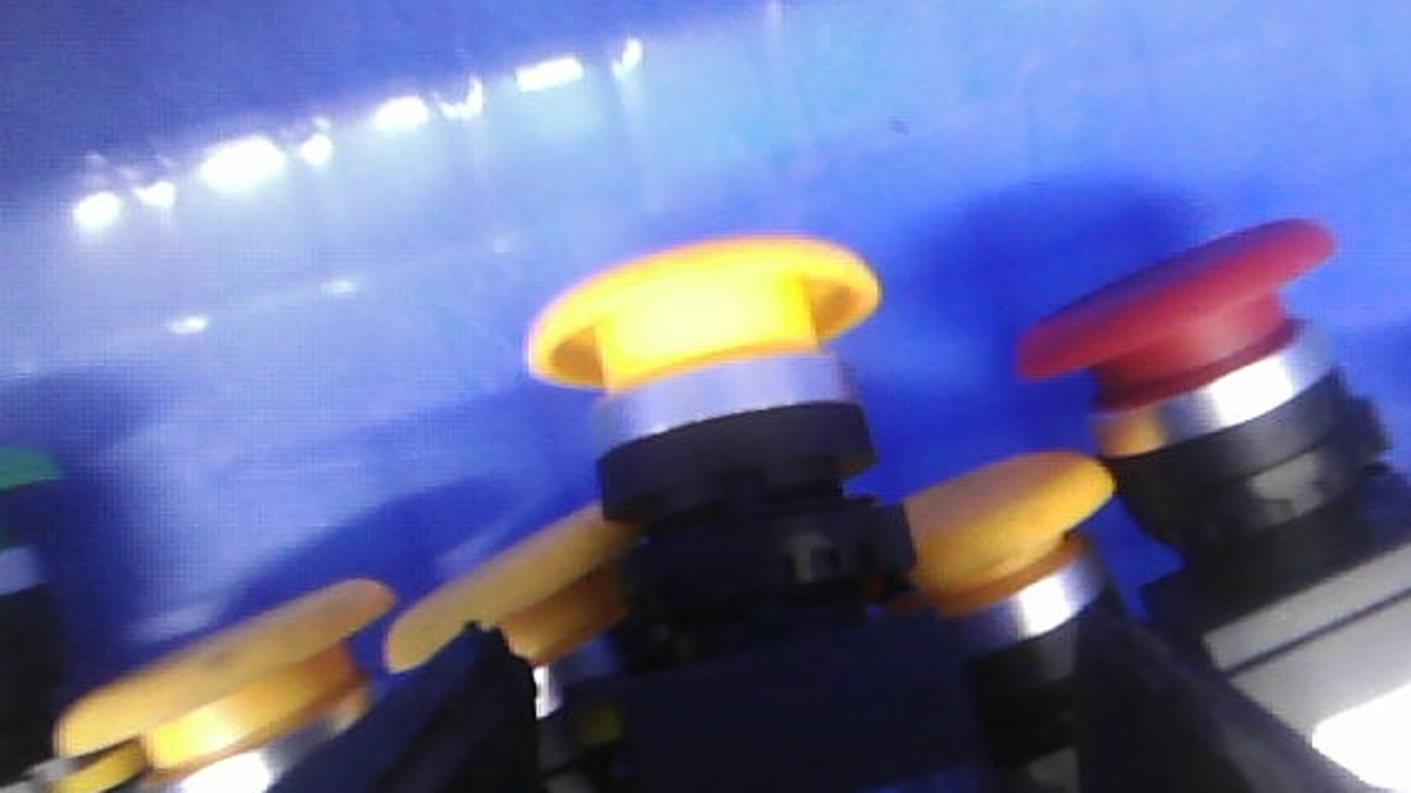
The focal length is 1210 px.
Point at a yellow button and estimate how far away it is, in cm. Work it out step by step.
Location: (700, 305)
Edge pixels: (526, 344), (870, 272)
Size in pixels = √((870 − 526)² + (344 − 272)²) = 351 px
Physical size ≈ 3.7 cm
Depth = focal length × physical size ÷ size in pixels = 1210 × 3.7 ÷ 351 = 12.8 cm
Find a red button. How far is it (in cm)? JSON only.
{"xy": [1194, 317], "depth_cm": 13.2}
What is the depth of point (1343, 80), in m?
0.162
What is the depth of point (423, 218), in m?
0.167
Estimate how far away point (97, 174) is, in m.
0.168
